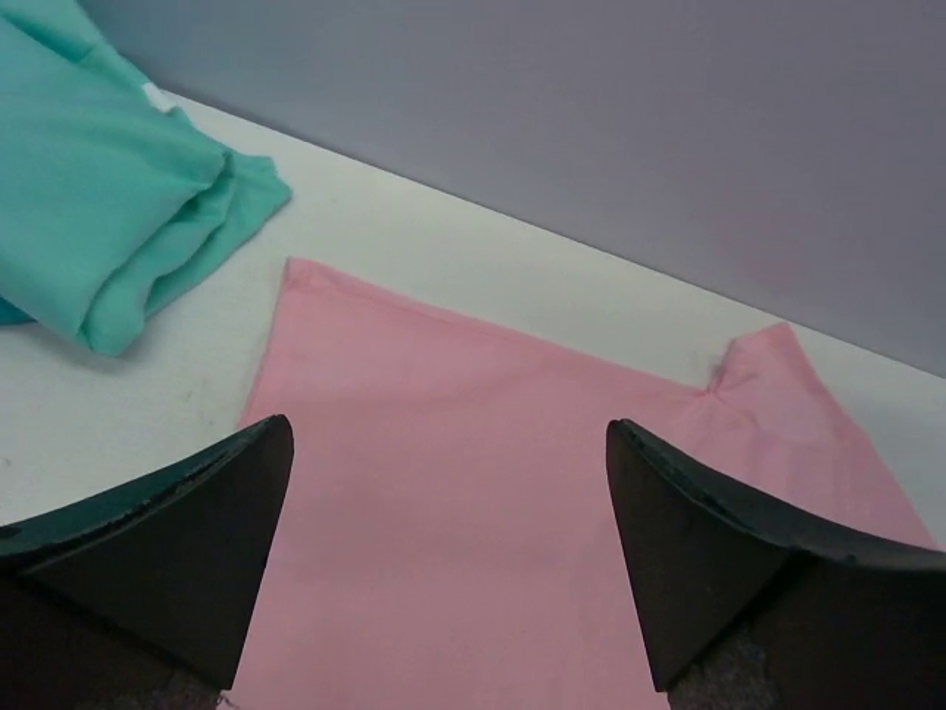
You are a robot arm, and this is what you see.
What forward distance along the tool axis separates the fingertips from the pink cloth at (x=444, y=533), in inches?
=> Something like 2.5 in.
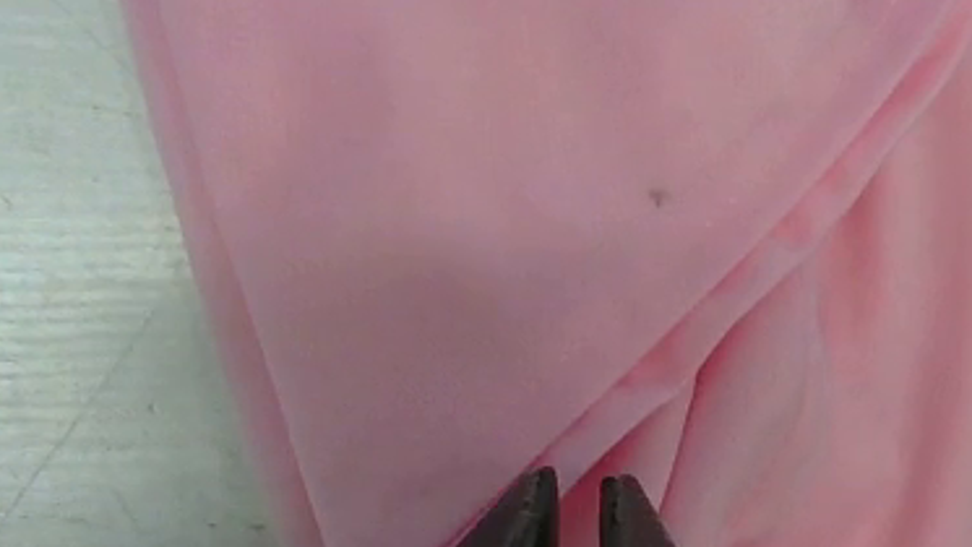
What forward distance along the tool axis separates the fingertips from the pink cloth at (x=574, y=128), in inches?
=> Something like 3.0 in.
